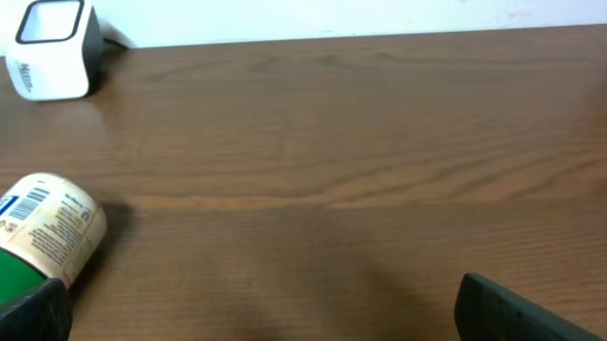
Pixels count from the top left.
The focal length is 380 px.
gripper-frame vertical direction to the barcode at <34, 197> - down
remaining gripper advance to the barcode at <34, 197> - 12.4 cm
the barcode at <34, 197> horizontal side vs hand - left
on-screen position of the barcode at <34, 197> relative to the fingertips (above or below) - above
